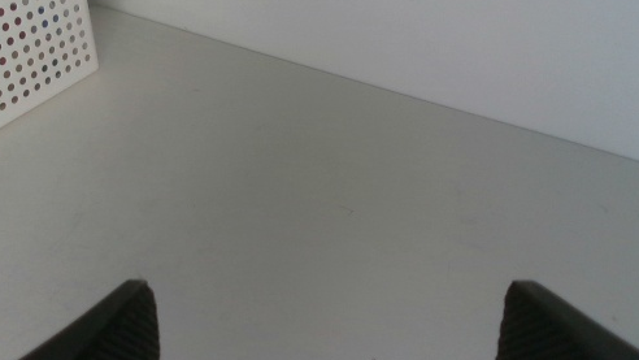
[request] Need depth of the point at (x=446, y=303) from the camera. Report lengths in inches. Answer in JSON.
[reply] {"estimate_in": 18.4}
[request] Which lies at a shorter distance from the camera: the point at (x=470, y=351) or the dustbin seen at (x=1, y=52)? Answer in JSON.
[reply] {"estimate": "point at (x=470, y=351)"}
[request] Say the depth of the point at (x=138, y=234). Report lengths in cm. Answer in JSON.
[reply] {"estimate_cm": 51.9}
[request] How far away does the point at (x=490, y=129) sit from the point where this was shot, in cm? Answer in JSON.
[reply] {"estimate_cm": 65.9}
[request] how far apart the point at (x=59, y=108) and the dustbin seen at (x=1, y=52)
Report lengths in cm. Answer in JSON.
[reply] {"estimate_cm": 9.7}
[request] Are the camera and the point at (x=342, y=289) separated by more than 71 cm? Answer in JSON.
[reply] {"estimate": false}
